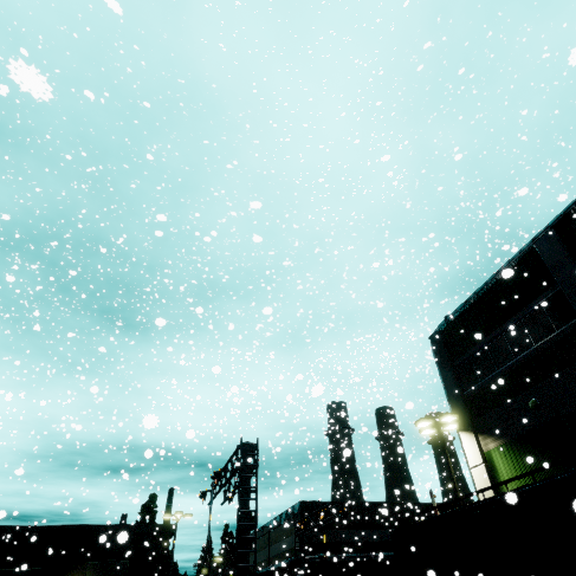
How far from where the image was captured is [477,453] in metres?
17.1

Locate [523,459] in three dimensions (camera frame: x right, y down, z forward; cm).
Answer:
(990, 725, 1507)

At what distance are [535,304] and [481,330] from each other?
3146 millimetres

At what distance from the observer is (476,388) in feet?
60.0

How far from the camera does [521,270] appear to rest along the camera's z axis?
56.4 ft

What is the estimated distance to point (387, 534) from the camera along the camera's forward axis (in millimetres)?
36758

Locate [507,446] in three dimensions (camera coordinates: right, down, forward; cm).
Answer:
(973, 704, 1589)

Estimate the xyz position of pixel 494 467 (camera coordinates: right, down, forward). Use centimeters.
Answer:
(938, 818, 1628)

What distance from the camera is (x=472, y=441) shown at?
17.5m

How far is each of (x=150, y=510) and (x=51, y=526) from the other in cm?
2764

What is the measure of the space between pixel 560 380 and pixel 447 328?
719cm

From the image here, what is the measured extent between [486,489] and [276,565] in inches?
1288

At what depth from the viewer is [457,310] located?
2176 cm

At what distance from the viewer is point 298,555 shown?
31536 mm

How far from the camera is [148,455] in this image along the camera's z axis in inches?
305

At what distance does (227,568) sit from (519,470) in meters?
65.4

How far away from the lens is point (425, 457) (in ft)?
47.0
